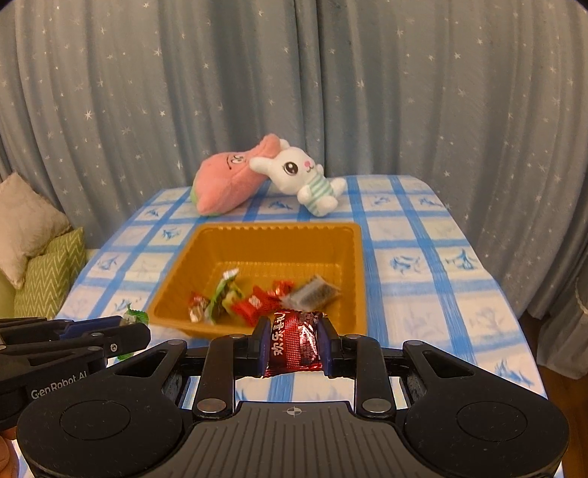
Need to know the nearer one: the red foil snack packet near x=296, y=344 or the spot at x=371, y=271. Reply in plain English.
The red foil snack packet near x=296, y=344 is in front.
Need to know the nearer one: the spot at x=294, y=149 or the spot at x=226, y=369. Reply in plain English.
The spot at x=226, y=369 is in front.
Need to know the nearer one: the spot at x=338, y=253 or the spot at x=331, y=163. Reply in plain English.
The spot at x=338, y=253 is in front.
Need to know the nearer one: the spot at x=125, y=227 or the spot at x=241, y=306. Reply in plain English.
The spot at x=241, y=306 is in front.
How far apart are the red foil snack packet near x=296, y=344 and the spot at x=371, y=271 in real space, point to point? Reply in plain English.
About 13.2 in, straight-line.
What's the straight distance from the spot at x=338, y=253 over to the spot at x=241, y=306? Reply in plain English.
Somewhere around 6.9 in.
